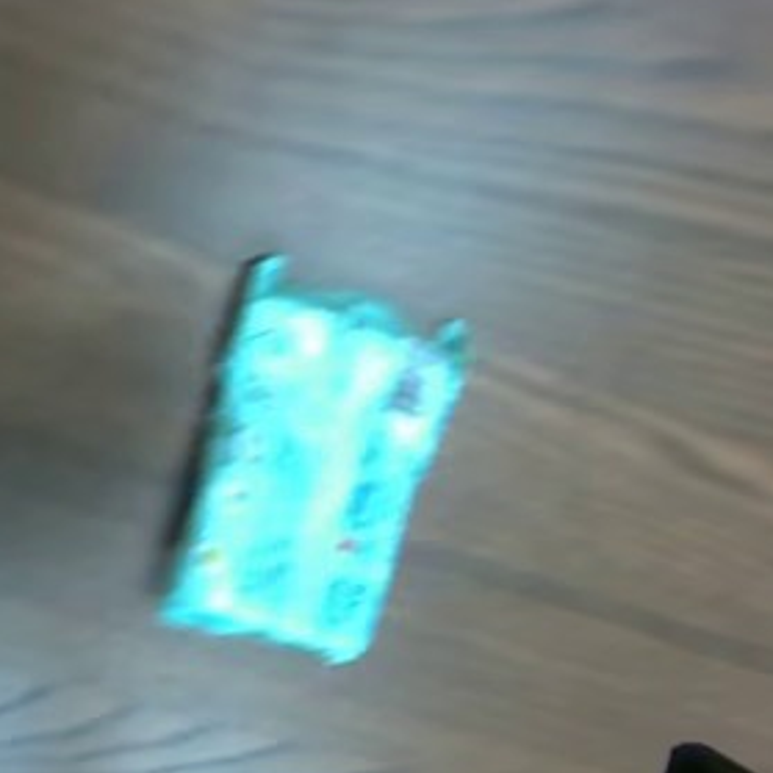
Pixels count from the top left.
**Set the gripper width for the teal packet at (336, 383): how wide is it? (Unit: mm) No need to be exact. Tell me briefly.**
Around 70 millimetres across.

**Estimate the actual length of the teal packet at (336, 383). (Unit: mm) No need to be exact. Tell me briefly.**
Around 117 millimetres, longest side.

